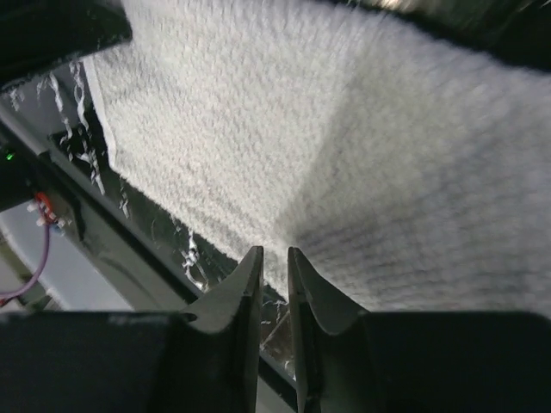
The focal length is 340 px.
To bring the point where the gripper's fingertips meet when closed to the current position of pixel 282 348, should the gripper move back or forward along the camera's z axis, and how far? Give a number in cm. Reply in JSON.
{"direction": "forward", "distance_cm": 8.3}

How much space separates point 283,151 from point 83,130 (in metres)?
0.204

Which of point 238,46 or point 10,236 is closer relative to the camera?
point 238,46

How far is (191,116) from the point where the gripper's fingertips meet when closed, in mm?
74

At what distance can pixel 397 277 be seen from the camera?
5.23 inches

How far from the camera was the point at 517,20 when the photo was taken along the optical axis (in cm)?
8.1

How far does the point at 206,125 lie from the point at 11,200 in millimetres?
334

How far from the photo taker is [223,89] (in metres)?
0.139

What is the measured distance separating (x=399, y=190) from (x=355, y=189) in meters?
0.016

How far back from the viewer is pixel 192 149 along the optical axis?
16.9 cm

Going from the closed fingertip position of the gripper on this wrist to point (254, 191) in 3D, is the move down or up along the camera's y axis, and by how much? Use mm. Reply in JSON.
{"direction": "up", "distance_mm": 28}

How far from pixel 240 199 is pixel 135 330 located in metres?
0.135

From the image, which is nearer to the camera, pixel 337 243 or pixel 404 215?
pixel 404 215

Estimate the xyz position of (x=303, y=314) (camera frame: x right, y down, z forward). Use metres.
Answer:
(0.006, 0.024, 0.077)

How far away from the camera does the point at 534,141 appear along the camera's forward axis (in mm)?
86

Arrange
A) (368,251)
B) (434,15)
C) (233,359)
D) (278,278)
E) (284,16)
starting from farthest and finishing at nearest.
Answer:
(278,278)
(368,251)
(284,16)
(434,15)
(233,359)

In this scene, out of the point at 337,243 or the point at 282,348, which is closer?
the point at 337,243

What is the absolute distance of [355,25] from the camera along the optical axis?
99 millimetres

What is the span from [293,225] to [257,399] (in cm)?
21.6

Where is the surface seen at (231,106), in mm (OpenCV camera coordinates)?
(-20, -43, 141)

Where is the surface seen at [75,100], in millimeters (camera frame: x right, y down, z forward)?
(-151, -81, 247)

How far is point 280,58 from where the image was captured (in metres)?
0.118

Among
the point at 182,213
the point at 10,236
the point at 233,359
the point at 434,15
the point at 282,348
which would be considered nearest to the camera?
the point at 233,359

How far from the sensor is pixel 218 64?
0.441 ft

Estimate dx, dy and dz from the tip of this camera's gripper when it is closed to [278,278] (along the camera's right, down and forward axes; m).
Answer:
(0.002, 0.018, 0.035)

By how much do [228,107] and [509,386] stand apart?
134 millimetres

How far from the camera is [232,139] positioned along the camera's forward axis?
0.491 ft
